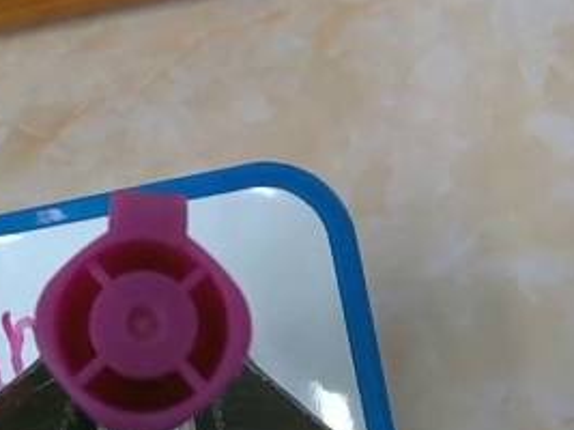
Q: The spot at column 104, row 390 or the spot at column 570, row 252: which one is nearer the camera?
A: The spot at column 104, row 390.
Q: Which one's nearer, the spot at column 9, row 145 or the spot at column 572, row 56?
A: The spot at column 572, row 56.
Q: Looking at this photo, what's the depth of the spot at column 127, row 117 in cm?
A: 40.6 cm.
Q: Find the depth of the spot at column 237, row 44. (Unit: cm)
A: 40.4 cm.
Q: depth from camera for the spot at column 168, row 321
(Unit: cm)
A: 6.9 cm.
